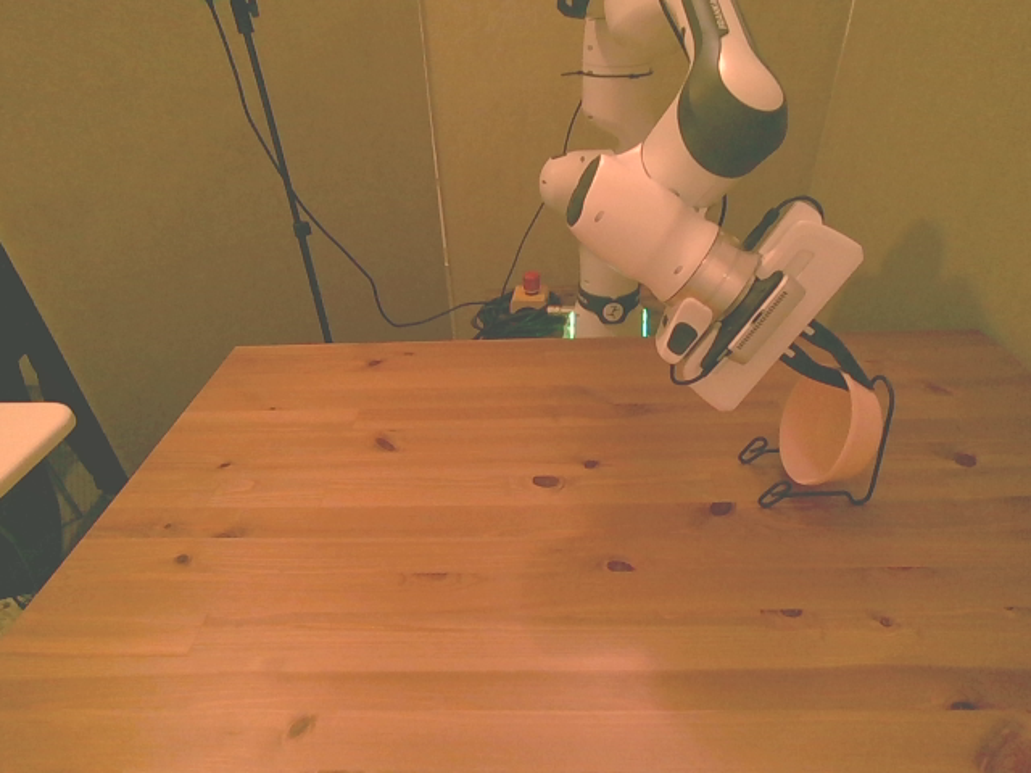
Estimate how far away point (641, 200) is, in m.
0.57
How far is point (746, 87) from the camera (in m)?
0.53
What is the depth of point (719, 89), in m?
0.53
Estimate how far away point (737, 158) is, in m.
0.55
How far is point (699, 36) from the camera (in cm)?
57.1
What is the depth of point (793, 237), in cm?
57.8
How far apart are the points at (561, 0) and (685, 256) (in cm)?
48.2
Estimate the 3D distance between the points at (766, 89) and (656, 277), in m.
0.18
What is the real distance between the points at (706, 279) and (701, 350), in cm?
7.3
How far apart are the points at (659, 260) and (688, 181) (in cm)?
8.0
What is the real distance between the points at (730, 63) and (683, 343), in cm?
24.3
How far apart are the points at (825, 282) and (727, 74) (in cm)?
20.4
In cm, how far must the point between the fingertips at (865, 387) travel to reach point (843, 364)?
4.0
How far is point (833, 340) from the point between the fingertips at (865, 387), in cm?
6.5
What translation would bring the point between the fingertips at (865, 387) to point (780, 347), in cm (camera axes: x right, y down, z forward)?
-9.3, -3.9, -2.0
